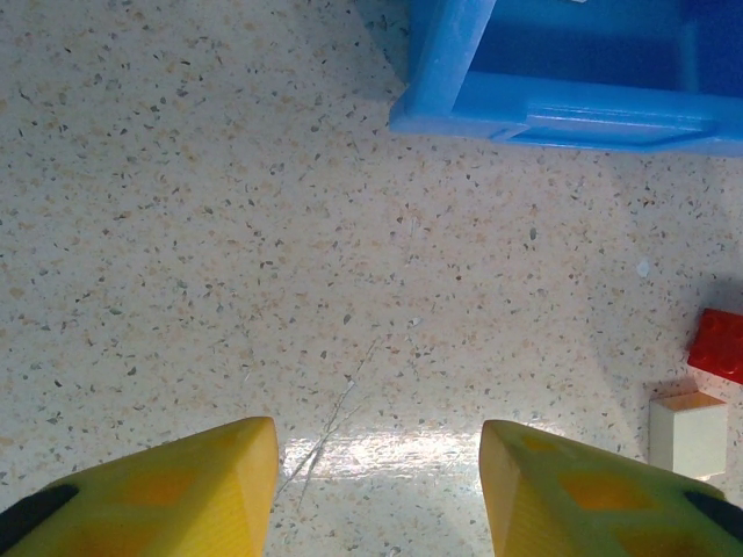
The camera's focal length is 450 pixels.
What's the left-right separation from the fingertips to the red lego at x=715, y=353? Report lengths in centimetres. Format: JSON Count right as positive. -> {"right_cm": 17}
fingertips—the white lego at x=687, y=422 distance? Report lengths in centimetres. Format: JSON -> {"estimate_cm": 21}
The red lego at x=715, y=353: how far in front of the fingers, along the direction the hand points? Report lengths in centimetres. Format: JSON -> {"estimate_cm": 12}
